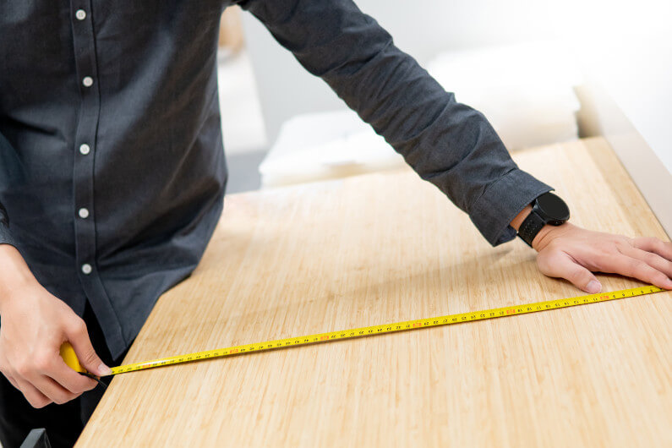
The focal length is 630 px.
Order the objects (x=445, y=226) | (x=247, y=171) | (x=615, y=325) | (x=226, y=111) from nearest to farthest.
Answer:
(x=615, y=325) → (x=445, y=226) → (x=247, y=171) → (x=226, y=111)

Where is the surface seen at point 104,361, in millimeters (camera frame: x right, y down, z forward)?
(-474, 281, 1296)

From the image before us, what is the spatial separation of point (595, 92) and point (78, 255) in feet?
4.38

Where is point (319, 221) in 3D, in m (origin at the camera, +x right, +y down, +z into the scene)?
(-0.04, -0.01, 1.49)

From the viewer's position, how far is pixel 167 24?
117 centimetres

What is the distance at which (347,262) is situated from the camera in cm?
126

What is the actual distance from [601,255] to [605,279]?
0.04m

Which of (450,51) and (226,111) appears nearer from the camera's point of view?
(450,51)

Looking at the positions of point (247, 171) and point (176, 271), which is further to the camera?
point (247, 171)

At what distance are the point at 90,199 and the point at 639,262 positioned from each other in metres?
0.97

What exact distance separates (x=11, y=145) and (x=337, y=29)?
658 millimetres

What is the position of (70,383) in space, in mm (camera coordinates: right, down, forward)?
(-404, 242, 963)

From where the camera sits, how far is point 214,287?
4.16 feet

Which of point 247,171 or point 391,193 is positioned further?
point 247,171

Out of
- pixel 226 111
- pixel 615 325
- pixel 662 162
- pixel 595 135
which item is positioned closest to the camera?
pixel 615 325

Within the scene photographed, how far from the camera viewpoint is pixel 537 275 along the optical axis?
1.07 metres

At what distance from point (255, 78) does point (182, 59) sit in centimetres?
119

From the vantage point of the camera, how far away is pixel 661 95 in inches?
51.1

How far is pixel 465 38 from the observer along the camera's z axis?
2.17 meters

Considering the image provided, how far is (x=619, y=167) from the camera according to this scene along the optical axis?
56.5 inches

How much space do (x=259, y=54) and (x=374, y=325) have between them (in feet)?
5.06

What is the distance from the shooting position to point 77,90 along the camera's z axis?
3.86ft

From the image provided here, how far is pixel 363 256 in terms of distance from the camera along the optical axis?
127cm
